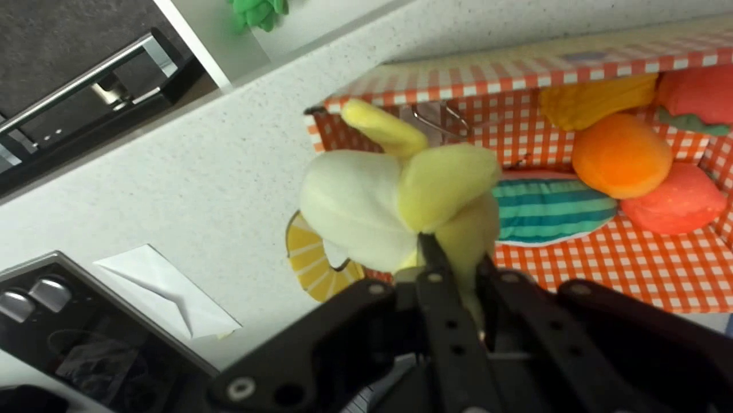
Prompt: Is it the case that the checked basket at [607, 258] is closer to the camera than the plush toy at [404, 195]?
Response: no

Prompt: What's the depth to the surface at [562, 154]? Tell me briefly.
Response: Maybe 12.3 inches.

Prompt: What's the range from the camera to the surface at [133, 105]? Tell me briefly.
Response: 19.6 inches or so.

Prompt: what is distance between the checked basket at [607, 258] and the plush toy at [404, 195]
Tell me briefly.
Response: About 9.1 inches.

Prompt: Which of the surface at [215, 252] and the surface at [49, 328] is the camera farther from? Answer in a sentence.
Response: That's the surface at [49, 328].

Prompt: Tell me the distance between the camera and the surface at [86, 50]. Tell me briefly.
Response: Looks like 49.8 inches.

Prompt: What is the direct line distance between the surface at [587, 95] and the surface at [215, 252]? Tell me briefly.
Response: Roughly 14.3 inches.

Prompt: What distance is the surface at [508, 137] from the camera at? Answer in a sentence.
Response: I'd estimate 12.3 inches.

